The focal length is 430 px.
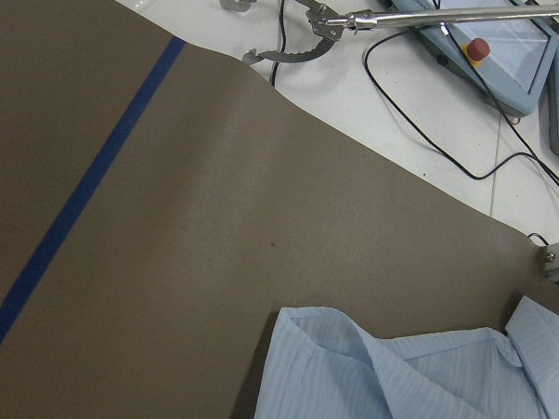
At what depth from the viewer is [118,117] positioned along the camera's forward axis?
282 millimetres

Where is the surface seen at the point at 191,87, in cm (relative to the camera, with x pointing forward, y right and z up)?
(31.2, -6.3, 8.7)

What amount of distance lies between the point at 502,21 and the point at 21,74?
2.152ft

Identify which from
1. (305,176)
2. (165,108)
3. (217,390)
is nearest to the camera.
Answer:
(217,390)

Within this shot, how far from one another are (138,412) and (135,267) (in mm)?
79

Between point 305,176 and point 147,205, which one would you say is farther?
point 305,176

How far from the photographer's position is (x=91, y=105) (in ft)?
0.91

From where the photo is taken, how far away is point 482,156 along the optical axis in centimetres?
57.7

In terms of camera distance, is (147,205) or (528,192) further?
(528,192)

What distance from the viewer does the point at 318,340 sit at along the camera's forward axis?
0.28 meters

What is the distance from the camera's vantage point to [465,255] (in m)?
0.36

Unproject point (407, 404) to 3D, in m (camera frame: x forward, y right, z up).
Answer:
(0.290, 0.087, -0.132)

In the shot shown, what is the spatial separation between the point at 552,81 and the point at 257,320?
66.2cm

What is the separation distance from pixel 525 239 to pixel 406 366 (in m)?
0.18

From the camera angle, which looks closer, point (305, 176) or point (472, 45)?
point (305, 176)

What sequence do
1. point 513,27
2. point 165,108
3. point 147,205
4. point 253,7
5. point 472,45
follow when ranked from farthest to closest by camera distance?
point 513,27, point 472,45, point 253,7, point 165,108, point 147,205

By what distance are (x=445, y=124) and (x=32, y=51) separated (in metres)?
0.48

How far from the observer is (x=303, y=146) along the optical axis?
33.4 centimetres

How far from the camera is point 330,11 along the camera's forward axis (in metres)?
0.51

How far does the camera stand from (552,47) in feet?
2.23

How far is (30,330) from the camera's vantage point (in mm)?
223

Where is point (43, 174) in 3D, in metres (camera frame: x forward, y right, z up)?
(0.252, -0.137, 0.020)
